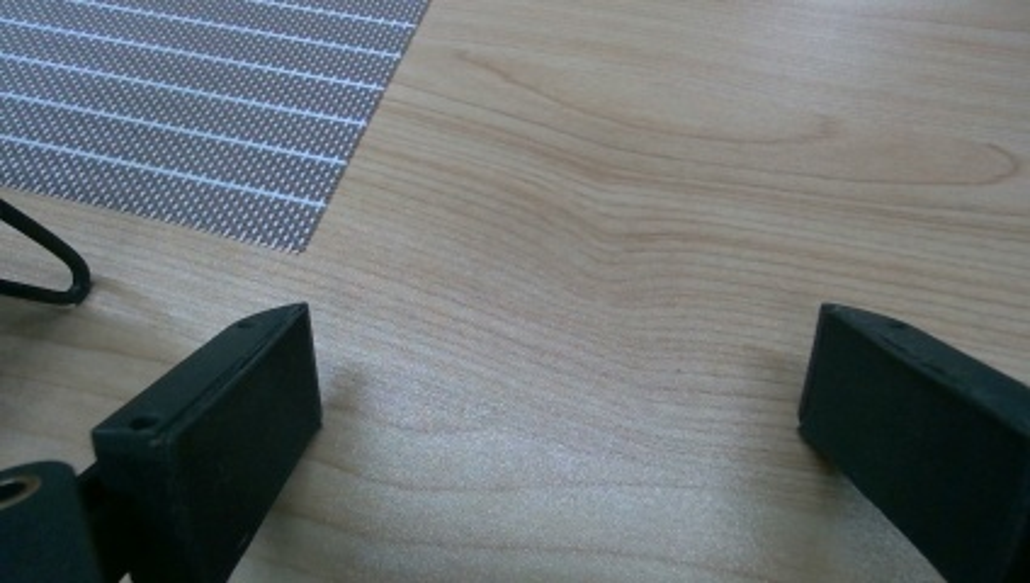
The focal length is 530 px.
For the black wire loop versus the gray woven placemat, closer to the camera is the black wire loop.
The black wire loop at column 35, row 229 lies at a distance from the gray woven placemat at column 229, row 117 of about 0.050 metres.
